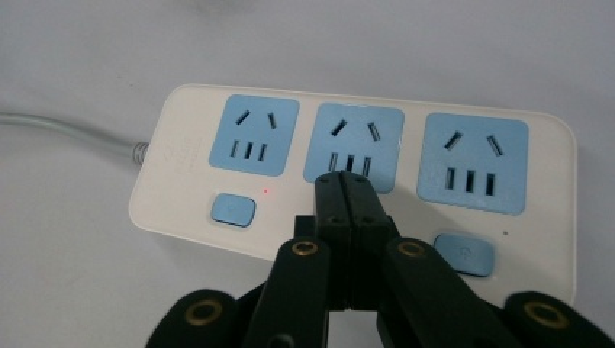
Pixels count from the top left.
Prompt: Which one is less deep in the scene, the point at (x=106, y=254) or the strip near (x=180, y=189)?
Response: The nearer one is the strip near (x=180, y=189).

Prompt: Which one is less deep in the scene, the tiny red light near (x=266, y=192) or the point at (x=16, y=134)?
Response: The nearer one is the tiny red light near (x=266, y=192).

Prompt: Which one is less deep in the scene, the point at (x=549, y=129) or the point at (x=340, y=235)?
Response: The nearer one is the point at (x=340, y=235).

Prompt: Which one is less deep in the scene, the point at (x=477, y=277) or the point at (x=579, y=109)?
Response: The nearer one is the point at (x=477, y=277).

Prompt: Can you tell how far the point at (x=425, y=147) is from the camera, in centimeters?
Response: Its depth is about 11.4cm.

